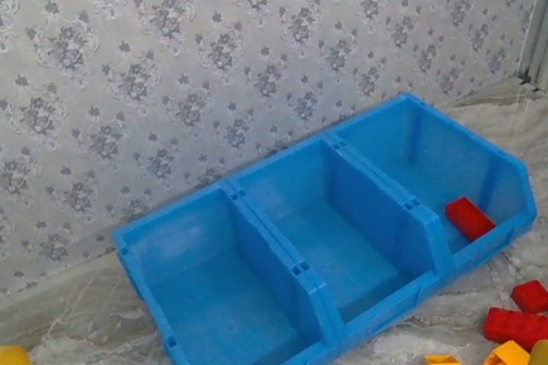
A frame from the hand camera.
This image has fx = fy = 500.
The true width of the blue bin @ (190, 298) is 0.249m.
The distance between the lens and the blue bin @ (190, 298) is 0.629m.
